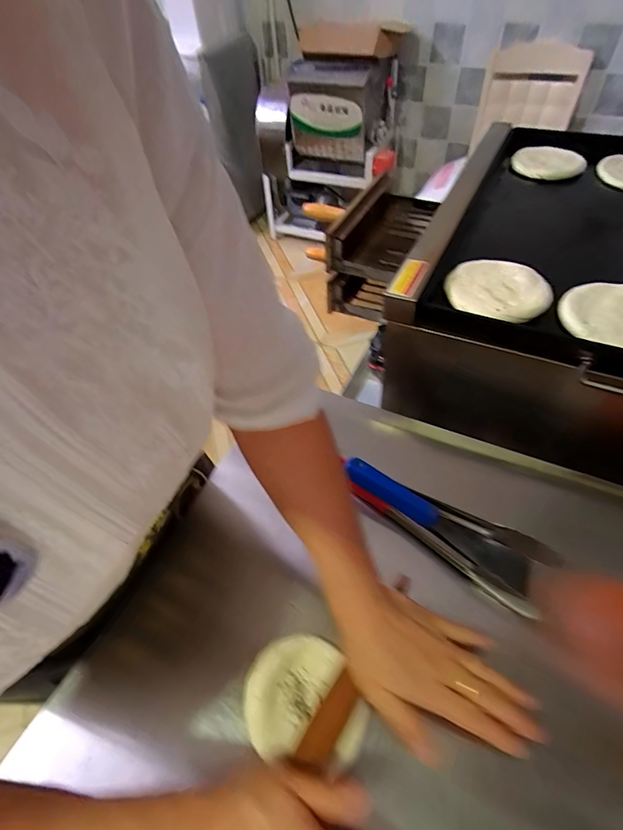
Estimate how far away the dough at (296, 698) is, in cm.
36.7
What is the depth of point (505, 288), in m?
0.54
